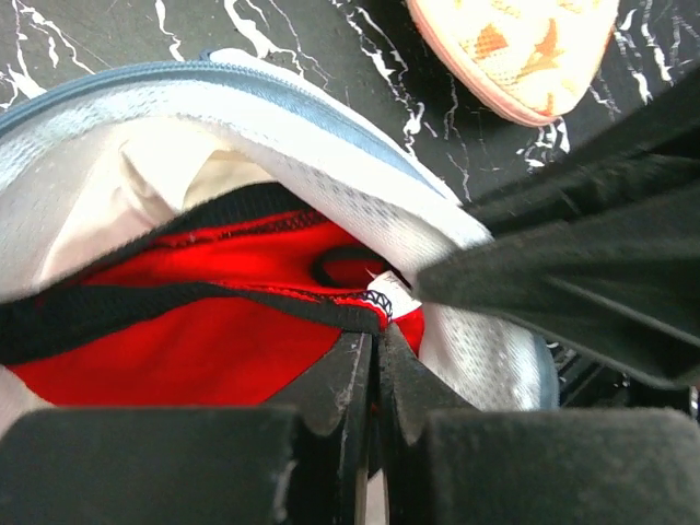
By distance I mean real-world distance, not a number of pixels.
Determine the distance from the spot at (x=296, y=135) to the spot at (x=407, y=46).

20.6 cm

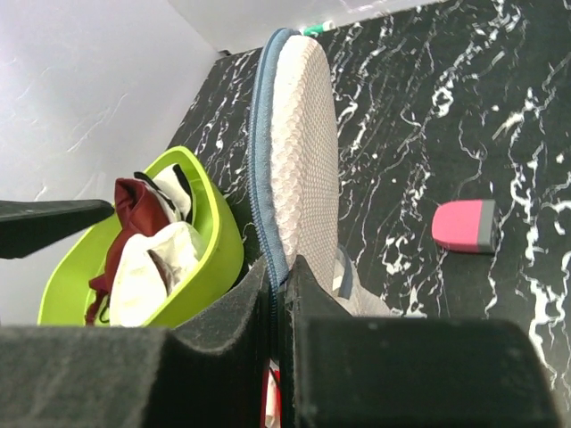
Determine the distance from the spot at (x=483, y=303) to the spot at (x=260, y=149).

26.6 cm

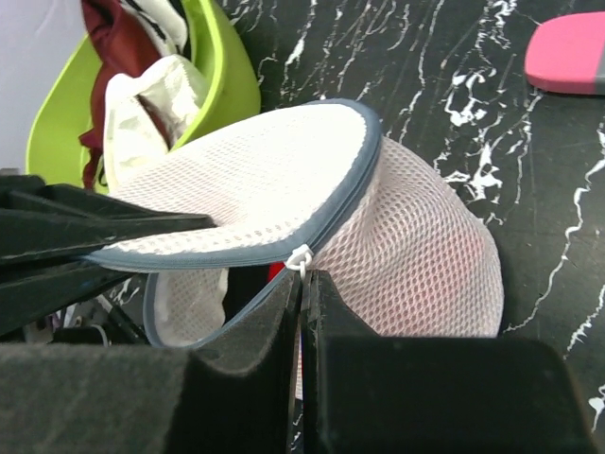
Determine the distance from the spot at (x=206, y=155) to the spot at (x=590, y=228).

22.2 cm

